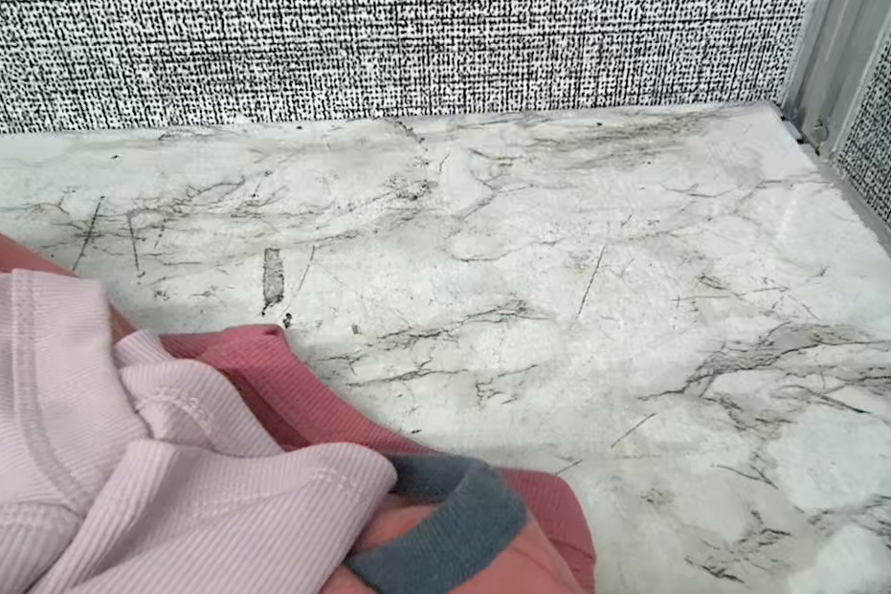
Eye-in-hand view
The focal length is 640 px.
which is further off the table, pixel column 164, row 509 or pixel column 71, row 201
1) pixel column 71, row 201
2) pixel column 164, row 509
2
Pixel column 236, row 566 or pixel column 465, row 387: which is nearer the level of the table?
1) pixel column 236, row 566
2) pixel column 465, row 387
2
